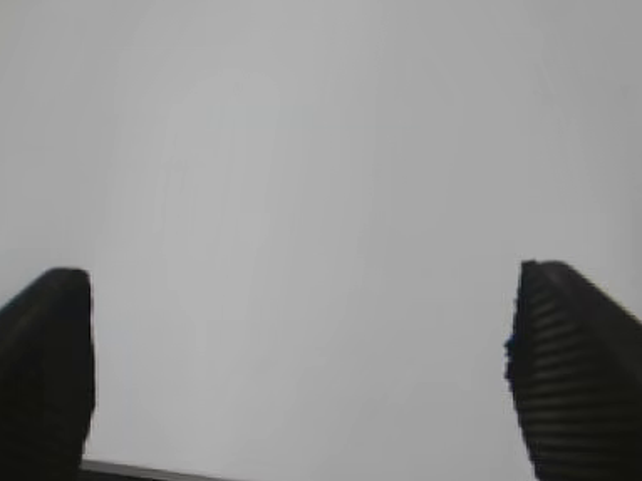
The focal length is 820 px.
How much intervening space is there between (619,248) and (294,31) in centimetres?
20.8

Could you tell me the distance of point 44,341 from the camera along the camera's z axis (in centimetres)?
10.0

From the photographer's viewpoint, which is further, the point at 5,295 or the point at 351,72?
the point at 351,72

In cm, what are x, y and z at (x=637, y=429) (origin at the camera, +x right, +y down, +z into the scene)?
(3.1, 1.9, 8.5)

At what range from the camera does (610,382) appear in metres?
0.091

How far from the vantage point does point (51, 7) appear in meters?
0.448

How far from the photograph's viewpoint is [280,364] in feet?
1.188

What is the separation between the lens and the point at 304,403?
1.166ft

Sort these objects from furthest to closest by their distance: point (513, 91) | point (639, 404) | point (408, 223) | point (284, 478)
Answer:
1. point (513, 91)
2. point (408, 223)
3. point (284, 478)
4. point (639, 404)

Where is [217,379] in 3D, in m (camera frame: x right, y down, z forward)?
(-0.044, 0.058, 0.356)

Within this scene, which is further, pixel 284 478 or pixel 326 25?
pixel 326 25

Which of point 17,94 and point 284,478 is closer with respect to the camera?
point 284,478

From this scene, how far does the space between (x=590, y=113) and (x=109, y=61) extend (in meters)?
0.262

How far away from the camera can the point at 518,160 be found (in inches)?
16.80

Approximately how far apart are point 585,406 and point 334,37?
0.383 m

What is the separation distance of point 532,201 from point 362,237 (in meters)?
0.090

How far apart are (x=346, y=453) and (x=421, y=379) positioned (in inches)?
1.81

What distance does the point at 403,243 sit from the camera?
1.300 feet

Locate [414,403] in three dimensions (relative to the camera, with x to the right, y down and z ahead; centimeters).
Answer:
(4.0, 6.9, 36.0)

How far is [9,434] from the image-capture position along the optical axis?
3.63 inches

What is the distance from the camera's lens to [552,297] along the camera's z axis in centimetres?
10.6

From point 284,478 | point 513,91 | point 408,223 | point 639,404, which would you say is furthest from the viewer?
point 513,91

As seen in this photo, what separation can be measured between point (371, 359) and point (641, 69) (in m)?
0.240
